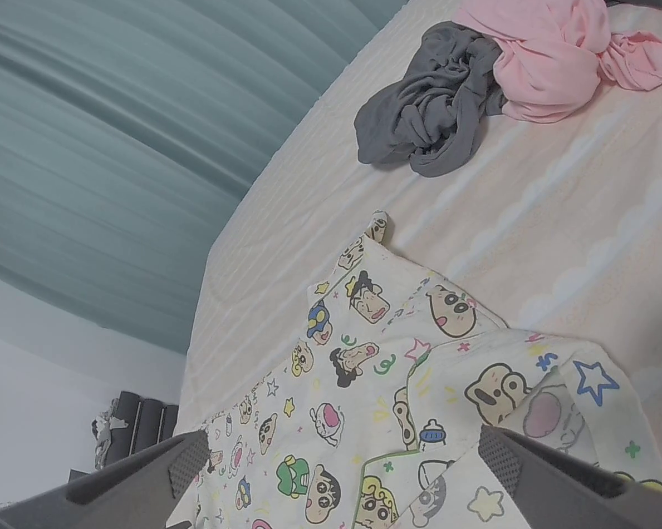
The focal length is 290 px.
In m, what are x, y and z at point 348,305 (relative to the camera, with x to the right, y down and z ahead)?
(0.020, 0.045, 0.314)

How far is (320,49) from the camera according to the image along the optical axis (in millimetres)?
1171

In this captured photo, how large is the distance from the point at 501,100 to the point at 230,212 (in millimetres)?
1555

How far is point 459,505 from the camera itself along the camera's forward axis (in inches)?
5.32

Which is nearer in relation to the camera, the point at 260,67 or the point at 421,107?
the point at 421,107

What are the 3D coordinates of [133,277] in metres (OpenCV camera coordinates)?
(-1.347, 0.064, 1.749)

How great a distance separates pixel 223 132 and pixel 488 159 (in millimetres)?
1390

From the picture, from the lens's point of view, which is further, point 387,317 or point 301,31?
point 301,31

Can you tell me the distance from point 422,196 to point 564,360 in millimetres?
227

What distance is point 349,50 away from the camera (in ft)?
3.92

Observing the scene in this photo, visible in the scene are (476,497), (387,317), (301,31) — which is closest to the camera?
(476,497)

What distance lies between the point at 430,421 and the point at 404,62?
26.23 inches

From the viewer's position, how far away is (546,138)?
20.9 centimetres

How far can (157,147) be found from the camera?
4.285ft

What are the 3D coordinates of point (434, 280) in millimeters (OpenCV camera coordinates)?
(88, 12, 237)

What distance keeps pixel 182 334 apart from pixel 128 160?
1441 millimetres

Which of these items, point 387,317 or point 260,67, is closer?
point 387,317

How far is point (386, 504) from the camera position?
0.17m

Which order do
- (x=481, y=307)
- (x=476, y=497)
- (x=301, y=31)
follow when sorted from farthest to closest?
(x=301, y=31) → (x=481, y=307) → (x=476, y=497)

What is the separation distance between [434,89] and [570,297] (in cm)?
25.5

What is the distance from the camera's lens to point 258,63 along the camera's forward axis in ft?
3.82

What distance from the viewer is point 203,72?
1.14 meters

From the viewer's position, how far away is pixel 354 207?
41.7 centimetres
